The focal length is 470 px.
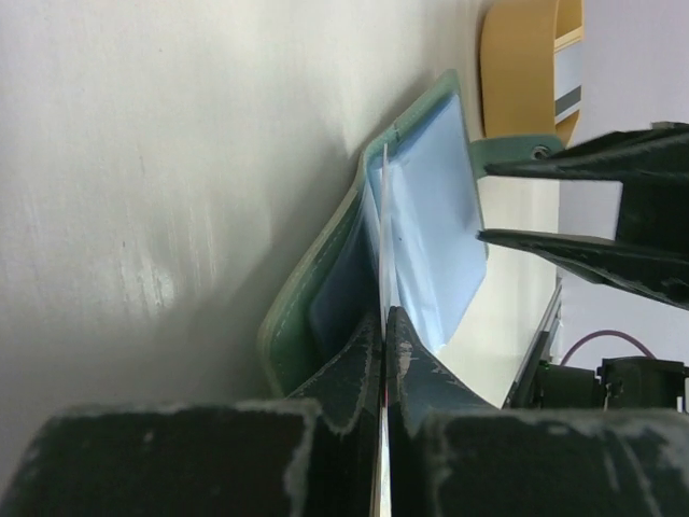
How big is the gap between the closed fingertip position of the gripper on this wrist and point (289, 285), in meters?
0.037

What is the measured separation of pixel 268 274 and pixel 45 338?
0.054 meters

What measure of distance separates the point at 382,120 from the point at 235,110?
75 millimetres

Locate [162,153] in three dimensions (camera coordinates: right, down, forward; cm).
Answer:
(-3.5, -2.0, 9.4)

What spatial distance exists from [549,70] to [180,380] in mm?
240

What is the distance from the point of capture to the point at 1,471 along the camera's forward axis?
2.94 inches

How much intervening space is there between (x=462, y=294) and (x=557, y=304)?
0.589 metres

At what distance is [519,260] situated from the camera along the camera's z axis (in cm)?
42.0

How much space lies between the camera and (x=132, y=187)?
9.0 centimetres

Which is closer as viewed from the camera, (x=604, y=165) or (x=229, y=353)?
(x=229, y=353)

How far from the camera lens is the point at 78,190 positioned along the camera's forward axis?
82 millimetres

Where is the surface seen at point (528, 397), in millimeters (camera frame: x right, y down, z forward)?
(184, 140, 448)

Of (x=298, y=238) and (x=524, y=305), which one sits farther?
(x=524, y=305)

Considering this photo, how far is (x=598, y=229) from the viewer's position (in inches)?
27.48

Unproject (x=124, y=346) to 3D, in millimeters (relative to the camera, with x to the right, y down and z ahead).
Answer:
(-40, 16, 90)

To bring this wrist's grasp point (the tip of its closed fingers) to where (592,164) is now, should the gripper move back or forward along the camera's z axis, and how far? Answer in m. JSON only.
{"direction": "forward", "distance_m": 0.025}

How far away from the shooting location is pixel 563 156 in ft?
0.642

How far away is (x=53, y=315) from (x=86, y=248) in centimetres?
1.2

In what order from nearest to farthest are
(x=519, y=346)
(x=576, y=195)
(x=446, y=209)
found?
(x=446, y=209) < (x=519, y=346) < (x=576, y=195)

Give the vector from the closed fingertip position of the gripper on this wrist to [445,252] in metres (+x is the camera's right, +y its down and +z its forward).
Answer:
(0.028, -0.021, 0.038)

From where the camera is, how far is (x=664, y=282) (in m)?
0.165

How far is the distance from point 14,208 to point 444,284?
0.482 ft

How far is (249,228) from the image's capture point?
116mm

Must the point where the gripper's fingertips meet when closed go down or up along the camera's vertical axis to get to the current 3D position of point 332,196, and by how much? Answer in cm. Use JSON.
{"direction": "up", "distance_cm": 3.8}

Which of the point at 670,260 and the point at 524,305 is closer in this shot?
the point at 670,260

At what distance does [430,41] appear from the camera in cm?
20.6

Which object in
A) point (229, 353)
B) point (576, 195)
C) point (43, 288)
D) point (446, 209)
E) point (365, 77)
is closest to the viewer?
point (43, 288)
